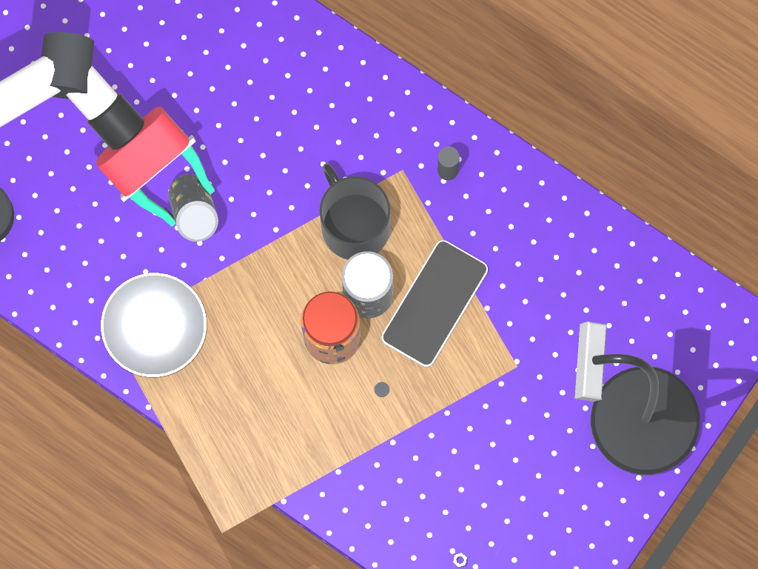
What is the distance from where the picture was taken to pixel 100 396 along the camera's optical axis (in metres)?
5.062

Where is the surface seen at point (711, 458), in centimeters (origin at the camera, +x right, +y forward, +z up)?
(52.8, 503.4, -27.7)

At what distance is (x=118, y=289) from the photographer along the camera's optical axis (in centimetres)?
415.8

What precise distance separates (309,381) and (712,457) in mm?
1083

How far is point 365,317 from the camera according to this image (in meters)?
4.168

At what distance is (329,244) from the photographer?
417.2 cm

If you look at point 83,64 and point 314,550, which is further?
point 314,550

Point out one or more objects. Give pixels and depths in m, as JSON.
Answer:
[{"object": "coin", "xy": [381, 389], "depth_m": 4.156}, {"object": "can", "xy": [192, 209], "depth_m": 3.964}]

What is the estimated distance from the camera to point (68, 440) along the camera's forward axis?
5048 mm

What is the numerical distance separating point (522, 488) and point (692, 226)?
1088 millimetres

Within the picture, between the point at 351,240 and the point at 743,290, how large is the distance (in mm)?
522

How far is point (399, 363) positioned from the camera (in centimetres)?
416.4

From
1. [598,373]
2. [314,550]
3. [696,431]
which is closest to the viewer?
[598,373]

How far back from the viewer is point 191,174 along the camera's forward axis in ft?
13.401

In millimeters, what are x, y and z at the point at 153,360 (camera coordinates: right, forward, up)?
(-296, 4161, -100)

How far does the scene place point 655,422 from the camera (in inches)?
162.55

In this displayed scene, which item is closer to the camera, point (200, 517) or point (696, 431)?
point (696, 431)

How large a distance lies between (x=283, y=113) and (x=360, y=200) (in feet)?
0.519
